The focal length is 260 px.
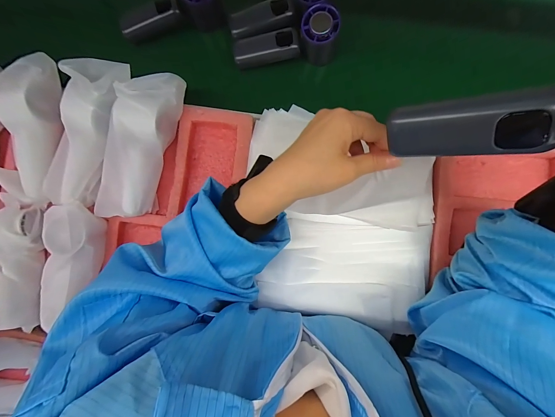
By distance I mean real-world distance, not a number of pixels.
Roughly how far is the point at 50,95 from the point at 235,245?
328 mm

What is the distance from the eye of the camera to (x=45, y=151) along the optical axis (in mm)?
349

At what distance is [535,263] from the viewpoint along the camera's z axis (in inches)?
9.44

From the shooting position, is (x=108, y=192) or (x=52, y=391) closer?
(x=52, y=391)

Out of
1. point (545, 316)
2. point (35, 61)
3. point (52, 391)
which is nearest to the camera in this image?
point (52, 391)

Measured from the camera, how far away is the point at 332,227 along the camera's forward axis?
356 mm

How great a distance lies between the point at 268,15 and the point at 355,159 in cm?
28.7

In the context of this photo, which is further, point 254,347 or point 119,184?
point 119,184

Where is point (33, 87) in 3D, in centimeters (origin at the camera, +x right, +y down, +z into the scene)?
(-30.1, -14.9, 33.0)

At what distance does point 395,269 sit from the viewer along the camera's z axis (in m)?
0.343

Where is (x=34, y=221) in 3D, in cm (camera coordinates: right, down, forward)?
(-31.3, 1.7, 34.1)

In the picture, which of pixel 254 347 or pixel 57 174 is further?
pixel 57 174

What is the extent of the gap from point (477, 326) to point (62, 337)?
383 millimetres

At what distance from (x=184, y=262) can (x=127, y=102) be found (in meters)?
0.215

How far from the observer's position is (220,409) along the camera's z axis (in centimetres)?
16.4

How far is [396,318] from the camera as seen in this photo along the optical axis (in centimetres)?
35.1

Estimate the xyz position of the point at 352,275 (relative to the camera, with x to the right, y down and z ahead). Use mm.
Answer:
(100, 90, 347)

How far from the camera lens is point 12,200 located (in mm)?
341

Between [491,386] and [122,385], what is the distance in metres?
0.273

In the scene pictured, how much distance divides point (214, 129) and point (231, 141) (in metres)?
0.030

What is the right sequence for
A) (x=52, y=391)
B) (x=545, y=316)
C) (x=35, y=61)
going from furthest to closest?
(x=35, y=61) > (x=545, y=316) > (x=52, y=391)

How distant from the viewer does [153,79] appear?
0.325 meters

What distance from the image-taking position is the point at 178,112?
35.4 centimetres
